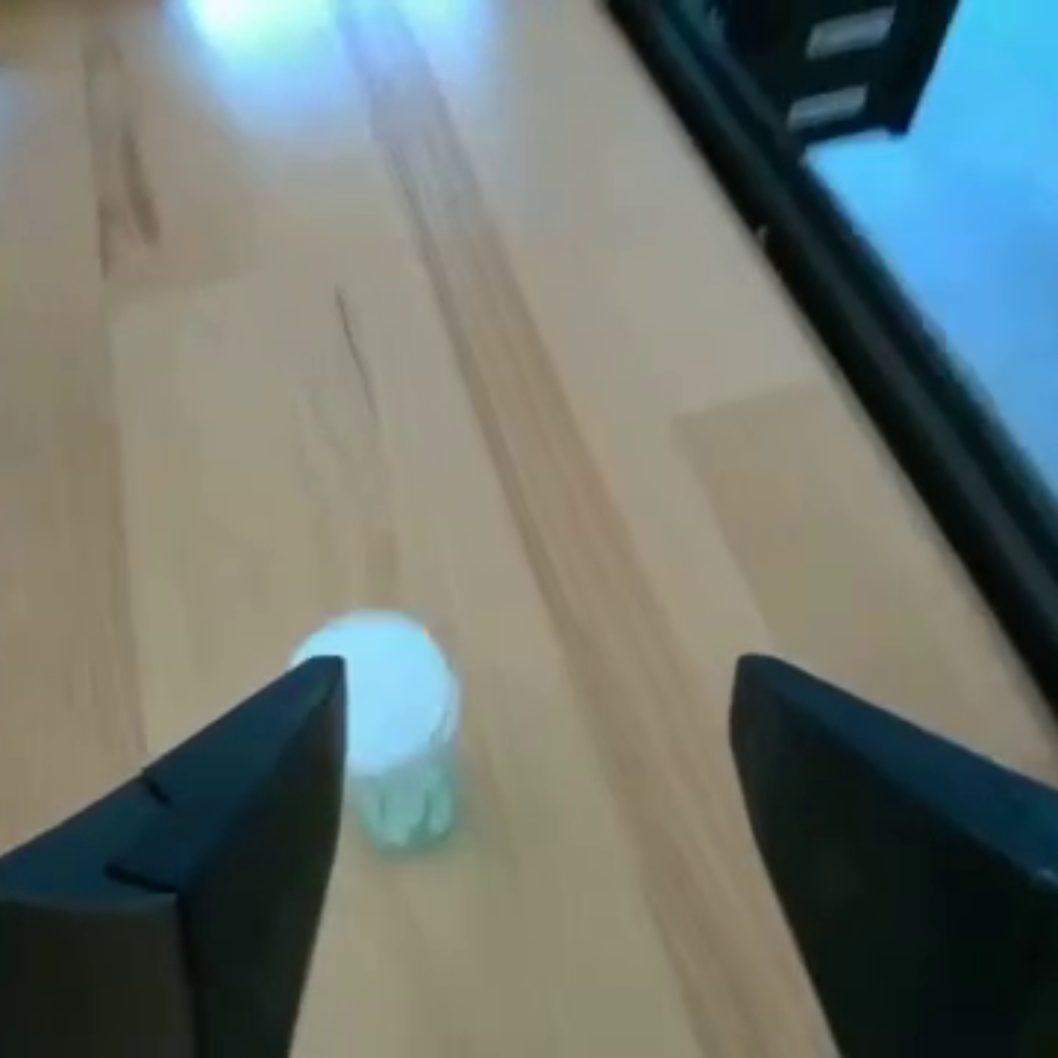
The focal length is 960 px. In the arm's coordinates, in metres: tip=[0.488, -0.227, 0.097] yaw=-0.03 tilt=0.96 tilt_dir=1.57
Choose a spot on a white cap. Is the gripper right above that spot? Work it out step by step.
White cap: at (401, 677)
Spot straight below the gripper: (511, 911)
Offset right in the picture ~ -0.018 m
Offset up in the picture ~ 0.020 m
Picture right, in the arm's axes = (cos(yaw), sin(yaw)) = (cos(-0.03), sin(-0.03)) = (1.000, -0.030)
Picture up, in the arm's axes = (-sin(yaw), cos(yaw)) = (0.030, 1.000)
Move = offset right * picture right + offset up * picture up = -0.018 * (1.000, -0.030) + 0.020 * (0.030, 1.000) = (-0.017, 0.021) m
Target = tip + move = (0.488, -0.227) + (-0.017, 0.021) = (0.471, -0.206) m
Length of the move = sqrt((-0.017)**2 + 0.021**2) = 0.027 m
Lined up (within 0.02 m)? 0.027 >= 0.02, so no
